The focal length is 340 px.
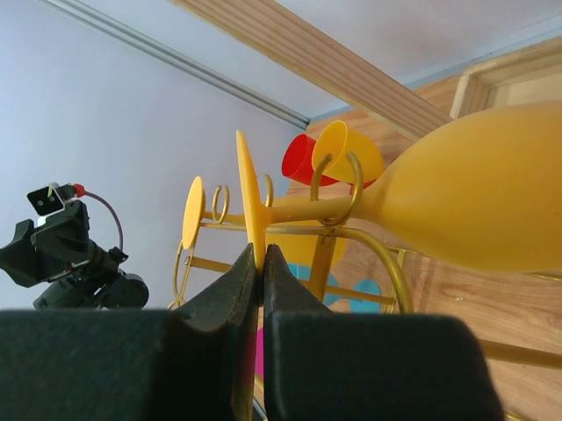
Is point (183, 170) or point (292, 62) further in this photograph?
point (183, 170)

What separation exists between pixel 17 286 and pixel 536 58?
3.391 feet

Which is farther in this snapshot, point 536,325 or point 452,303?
point 452,303

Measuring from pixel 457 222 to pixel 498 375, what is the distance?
33.8 cm

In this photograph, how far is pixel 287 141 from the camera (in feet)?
3.398

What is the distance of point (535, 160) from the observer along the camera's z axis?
0.395ft

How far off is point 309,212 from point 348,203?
1.8cm

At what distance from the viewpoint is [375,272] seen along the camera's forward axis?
57.9 cm

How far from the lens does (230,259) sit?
97.8 cm

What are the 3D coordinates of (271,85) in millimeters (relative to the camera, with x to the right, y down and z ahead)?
(-17, -321, 892)

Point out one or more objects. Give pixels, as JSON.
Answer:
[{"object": "thin foot disc", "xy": [247, 198]}, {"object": "yellow wine glass", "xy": [479, 202]}]

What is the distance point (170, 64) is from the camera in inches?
34.61

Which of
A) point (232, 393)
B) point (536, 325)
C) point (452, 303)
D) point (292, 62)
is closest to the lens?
point (232, 393)

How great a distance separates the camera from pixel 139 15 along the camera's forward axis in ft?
2.473

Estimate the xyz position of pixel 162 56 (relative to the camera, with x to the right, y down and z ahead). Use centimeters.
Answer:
(-29.4, -38.4, 85.8)

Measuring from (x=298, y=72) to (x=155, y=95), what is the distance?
0.644 meters

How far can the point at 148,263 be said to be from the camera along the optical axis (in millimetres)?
887

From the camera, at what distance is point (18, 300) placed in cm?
76.8
